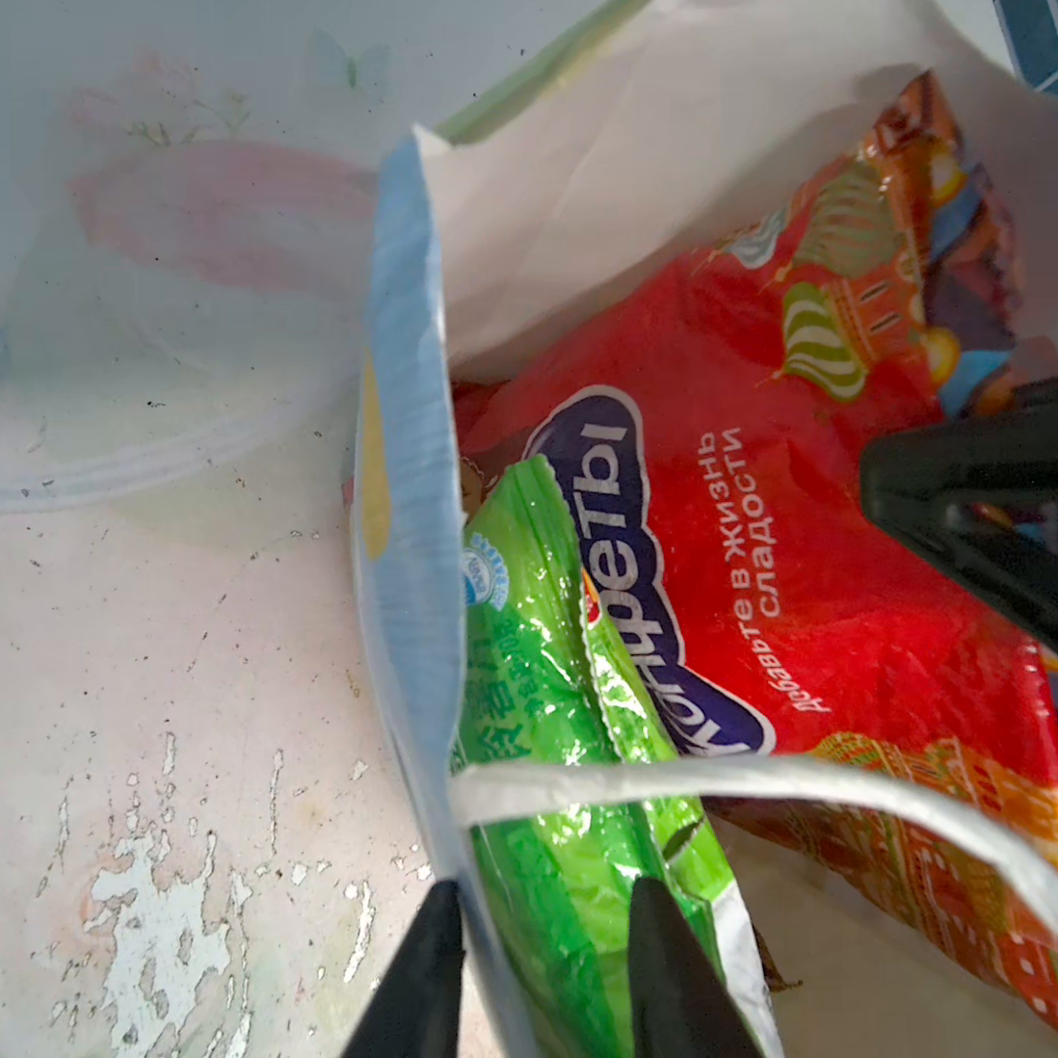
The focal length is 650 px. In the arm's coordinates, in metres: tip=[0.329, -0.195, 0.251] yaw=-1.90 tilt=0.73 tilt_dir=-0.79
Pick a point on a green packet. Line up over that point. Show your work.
Green packet: at (556, 702)
Going straight down, the gripper lands at: (519, 865)
Gap right in the picture ≈ 0.012 m
Gap up in the picture ≈ 0.022 m
Picture right, in the arm's axes = (cos(yaw), sin(yaw)) = (cos(-1.90), sin(-1.90)) = (-0.323, -0.946)
Picture up, in the arm's axes = (-sin(yaw), cos(yaw)) = (0.946, -0.323)
Move = gap right × picture right + gap up × picture up = 0.012 × (-0.323, -0.946) + 0.022 × (0.946, -0.323) = (0.017, -0.018) m
Goal = tip + move = (0.329, -0.195) + (0.017, -0.018) = (0.346, -0.213) m
Distance to move = √(0.017² + (-0.018)²) = 0.025 m
Lined up before the move (within 0.02 m)? 0.025 ≥ 0.02, so no
